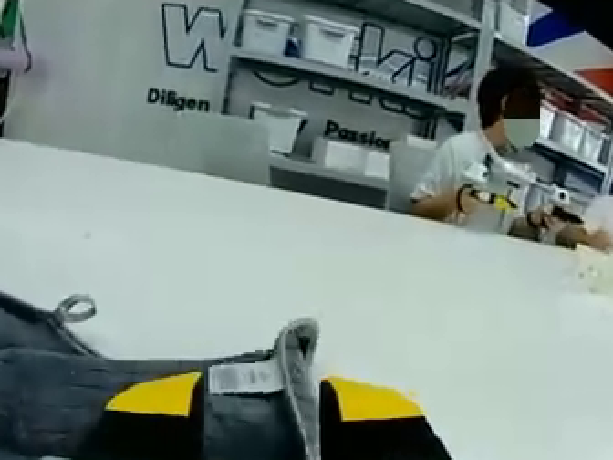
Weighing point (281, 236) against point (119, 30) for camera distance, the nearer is point (281, 236).
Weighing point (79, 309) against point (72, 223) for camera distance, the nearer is point (79, 309).
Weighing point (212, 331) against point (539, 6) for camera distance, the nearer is point (212, 331).
